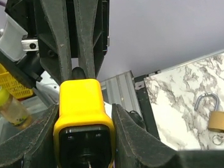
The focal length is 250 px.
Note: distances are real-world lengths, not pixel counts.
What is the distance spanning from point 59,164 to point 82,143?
0.060 feet

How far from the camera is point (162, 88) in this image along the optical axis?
0.748m

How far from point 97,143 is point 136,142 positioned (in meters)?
0.028

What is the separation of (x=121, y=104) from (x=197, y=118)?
22.2 cm

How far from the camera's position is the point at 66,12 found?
163mm

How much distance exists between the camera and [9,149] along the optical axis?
7.9cm

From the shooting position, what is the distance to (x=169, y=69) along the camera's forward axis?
78.5 centimetres

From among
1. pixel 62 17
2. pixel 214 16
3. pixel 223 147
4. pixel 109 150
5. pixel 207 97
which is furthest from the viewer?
pixel 214 16

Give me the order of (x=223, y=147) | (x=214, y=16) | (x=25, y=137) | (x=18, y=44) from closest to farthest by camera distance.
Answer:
(x=25, y=137), (x=18, y=44), (x=223, y=147), (x=214, y=16)

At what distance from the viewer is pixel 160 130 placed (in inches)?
25.81

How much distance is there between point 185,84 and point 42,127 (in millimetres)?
668

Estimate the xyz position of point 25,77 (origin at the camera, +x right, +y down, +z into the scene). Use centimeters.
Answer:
(-18.7, -1.4, 51.5)

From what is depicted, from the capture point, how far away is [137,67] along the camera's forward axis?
0.824 m

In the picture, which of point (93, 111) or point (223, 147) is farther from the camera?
point (223, 147)

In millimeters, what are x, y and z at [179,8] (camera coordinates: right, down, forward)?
(190, -212, 689)

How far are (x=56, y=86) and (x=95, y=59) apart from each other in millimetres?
345

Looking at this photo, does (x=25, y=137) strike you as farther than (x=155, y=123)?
No

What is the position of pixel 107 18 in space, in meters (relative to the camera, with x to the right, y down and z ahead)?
(-0.004, -0.056, 0.209)

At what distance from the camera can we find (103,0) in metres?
0.199

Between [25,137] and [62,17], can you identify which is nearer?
[25,137]

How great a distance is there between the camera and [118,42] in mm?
748

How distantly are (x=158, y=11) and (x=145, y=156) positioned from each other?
667 mm

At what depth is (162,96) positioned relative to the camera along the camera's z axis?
729 millimetres
